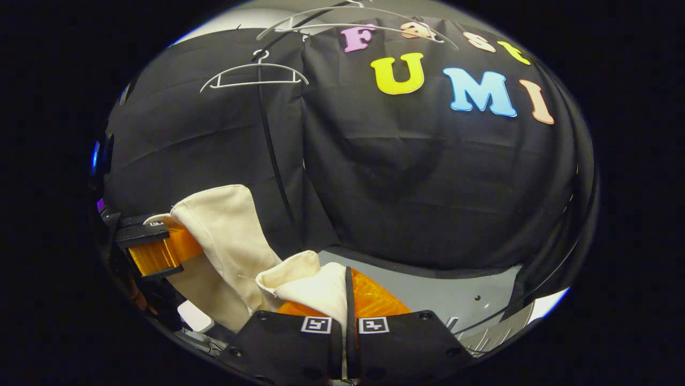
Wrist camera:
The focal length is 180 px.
camera to the surface at (304, 220) distance pls -> about 43.0 inches
In this photo, does the surface at (391, 323) lie less than 2 inches from the point the shot was taken from? -> no
Let me know the depth of the surface at (303, 224). -> about 43.0 inches
What's the distance to the surface at (307, 157) from the camera position? -> about 40.0 inches
Checking: how far is the surface at (387, 303) from my camera right now? -> about 3.4 inches
What's the length of the vector from the surface at (307, 157) to the surface at (467, 131)? -> about 35.6 inches
Next: depth of the surface at (382, 149) minus depth of the surface at (467, 131). -> about 9.3 inches
